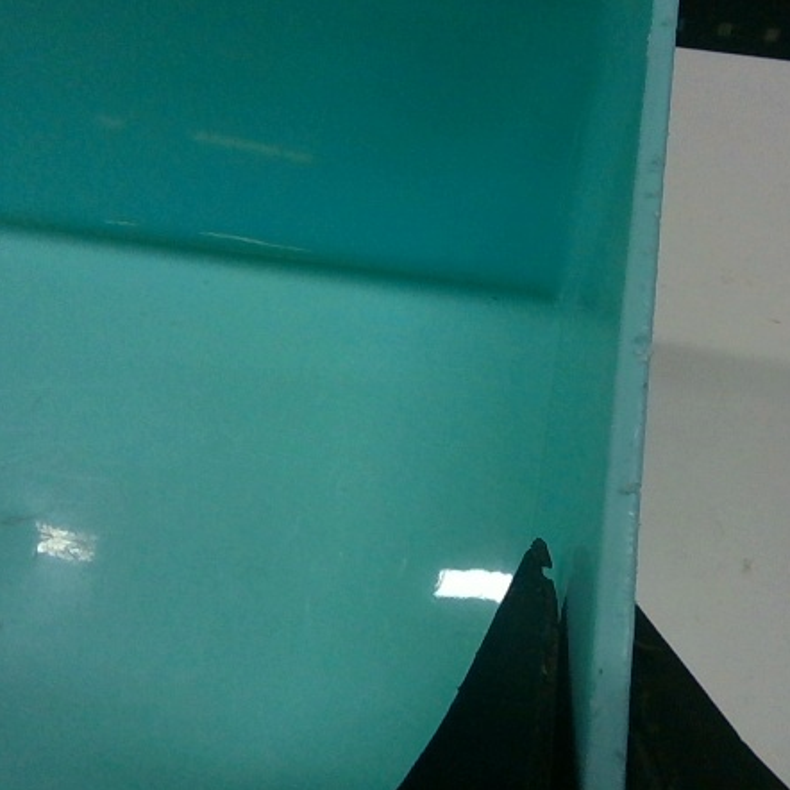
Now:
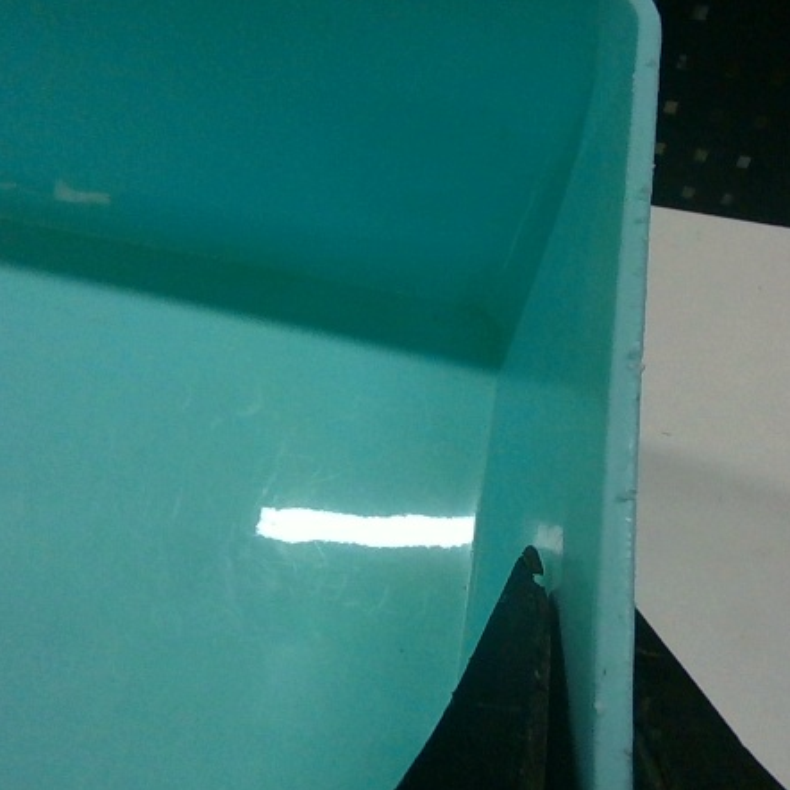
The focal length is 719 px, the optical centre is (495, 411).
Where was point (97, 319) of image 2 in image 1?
[214, 307]
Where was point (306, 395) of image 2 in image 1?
[414, 377]
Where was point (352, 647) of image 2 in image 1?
[472, 611]
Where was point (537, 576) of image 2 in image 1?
on the gripper
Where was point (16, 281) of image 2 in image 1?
[137, 273]
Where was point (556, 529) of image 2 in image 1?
moved
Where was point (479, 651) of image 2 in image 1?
on the gripper
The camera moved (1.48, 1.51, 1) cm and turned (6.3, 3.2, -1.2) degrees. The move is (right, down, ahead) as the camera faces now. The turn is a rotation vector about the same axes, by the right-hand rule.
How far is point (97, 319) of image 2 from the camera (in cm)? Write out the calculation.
In image 1: (214, 307)
Lens distortion: small
With the camera's turn undone = (214, 307) rotated by (-6.3, -3.2, 1.2) degrees = (171, 379)
Disparity in x = 171 - 97 = 74 px
Pixels from centre = 171 - 495 = -324 px
Depth = (focal length * move right - pixels from centre * move ahead) / disparity = (719 * 1.48 - (-324) * 1) / 74 = (1064.12 - (-324)) / 74 = 1388.12 / 74 = 18.8 cm
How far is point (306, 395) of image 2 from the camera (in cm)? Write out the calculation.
In image 1: (414, 377)
Lens distortion: small
With the camera's turn undone = (414, 377) rotated by (-6.3, -3.2, 1.2) degrees = (373, 454)
Disparity in x = 373 - 306 = 67 px
Pixels from centre = 373 - 495 = -122 px
Depth = (focal length * move right - pixels from centre * move ahead) / disparity = (719 * 1.48 - (-122) * 1) / 67 = (1064.12 - (-122)) / 67 = 1186.12 / 67 = 17.7 cm
